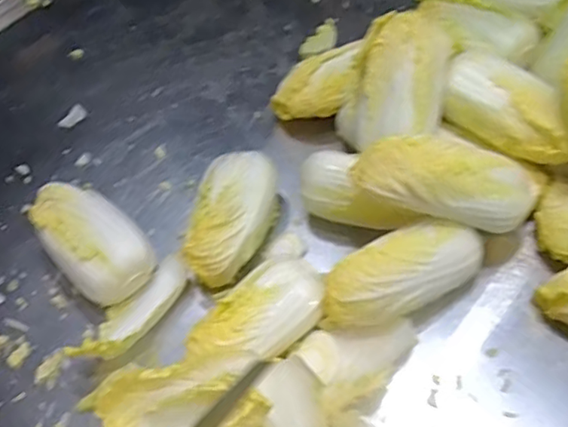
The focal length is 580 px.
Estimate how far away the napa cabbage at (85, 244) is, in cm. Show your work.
Edge pixels: (41, 186), (137, 289)
Actual size ≈ 13.8 cm
Size in the image = √((137 − 41)² + (289 − 186)²) = 141 px
Distance from the camera = focal length × actual size ÷ size in the image = 580 × 13.8 ÷ 141 = 56.8 cm
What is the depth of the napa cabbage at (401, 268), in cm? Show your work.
Edge pixels: (318, 325), (483, 243)
Actual size ≈ 16.3 cm
Size in the image = √((483 − 318)² + (325 − 243)²) = 184 px
Distance from the camera = focal length × actual size ÷ size in the image = 580 × 16.3 ÷ 184 = 51.4 cm
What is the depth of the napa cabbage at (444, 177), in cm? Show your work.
Edge pixels: (362, 152), (532, 209)
Actual size ≈ 15.5 cm
Size in the image = √((532 − 362)² + (209 − 152)²) = 179 px
Distance from the camera = focal length × actual size ÷ size in the image = 580 × 15.5 ÷ 179 = 50.2 cm
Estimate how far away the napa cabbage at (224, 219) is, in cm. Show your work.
Edge pixels: (252, 150), (212, 288)
Actual size ≈ 14.2 cm
Size in the image = √((252 − 212)² + (288 − 150)²) = 144 px
Distance from the camera = focal length × actual size ÷ size in the image = 580 × 14.2 ÷ 144 = 57.2 cm
